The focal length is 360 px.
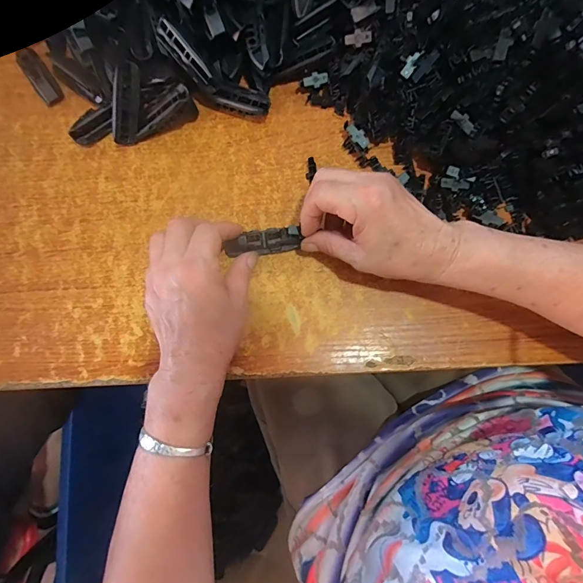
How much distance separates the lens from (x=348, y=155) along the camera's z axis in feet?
1.193

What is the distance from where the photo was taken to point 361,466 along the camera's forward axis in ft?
1.196

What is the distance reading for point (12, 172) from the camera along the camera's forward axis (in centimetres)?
36.7

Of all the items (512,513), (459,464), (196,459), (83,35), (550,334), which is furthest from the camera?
(83,35)

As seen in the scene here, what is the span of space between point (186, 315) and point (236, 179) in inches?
6.41

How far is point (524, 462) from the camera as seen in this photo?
0.251 meters

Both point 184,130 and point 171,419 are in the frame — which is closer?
point 171,419

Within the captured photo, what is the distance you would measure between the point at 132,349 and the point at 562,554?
1.086 ft

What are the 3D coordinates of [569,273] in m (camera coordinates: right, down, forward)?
(0.194, -0.012, 0.253)

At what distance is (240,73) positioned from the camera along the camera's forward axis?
0.377 metres

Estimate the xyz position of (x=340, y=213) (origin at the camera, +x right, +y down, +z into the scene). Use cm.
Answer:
(3.7, -5.9, 27.4)

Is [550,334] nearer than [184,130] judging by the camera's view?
Yes

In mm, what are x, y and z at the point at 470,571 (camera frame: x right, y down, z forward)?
(103, 161, 207)

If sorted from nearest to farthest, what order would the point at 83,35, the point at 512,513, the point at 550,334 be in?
the point at 512,513, the point at 550,334, the point at 83,35

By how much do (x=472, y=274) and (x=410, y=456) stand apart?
18.6 centimetres

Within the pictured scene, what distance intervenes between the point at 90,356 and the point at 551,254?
386 mm

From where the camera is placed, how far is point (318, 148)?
36.6 centimetres

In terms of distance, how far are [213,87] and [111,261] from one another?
197mm

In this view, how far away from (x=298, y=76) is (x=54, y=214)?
0.283 meters

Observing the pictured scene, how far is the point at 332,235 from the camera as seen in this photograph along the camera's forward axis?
30.5cm

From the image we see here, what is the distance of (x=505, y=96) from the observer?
0.294 meters

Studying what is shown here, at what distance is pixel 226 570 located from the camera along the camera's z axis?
2.485 feet

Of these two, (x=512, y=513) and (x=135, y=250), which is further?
(x=135, y=250)
